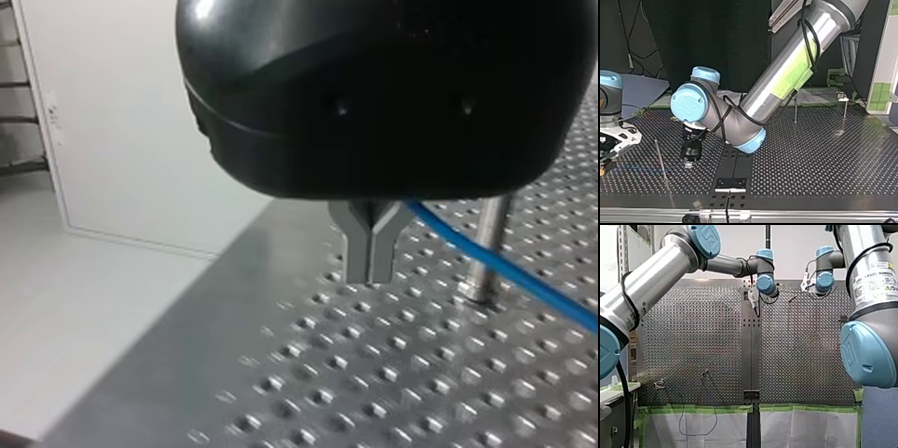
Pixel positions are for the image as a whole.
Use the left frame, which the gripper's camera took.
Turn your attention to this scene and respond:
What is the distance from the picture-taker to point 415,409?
0.201 m

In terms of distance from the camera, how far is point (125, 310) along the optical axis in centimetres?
136.7

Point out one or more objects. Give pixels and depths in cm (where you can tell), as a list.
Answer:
- blue cable [569, 310]
- upright post [493, 220]: 24.3 cm

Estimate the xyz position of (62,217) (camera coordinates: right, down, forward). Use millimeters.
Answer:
(-694, -18, 1714)

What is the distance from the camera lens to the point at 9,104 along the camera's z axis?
72.39 inches

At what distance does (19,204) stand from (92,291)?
2.009 feet

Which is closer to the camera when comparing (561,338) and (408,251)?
(561,338)

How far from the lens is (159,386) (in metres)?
0.212

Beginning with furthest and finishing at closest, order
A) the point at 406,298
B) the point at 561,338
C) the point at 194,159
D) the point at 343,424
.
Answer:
the point at 194,159, the point at 406,298, the point at 561,338, the point at 343,424

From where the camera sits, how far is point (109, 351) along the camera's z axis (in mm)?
1241

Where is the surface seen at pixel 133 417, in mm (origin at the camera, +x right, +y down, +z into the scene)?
(-57, 67, 199)

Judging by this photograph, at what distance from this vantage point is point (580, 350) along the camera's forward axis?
0.231 m

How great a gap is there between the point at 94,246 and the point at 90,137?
1.025 feet

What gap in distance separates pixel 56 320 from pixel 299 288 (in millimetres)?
1222

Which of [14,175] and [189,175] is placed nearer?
[189,175]

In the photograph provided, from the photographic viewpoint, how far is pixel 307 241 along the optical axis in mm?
310

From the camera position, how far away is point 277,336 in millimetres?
238

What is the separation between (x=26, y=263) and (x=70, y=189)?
0.781 ft
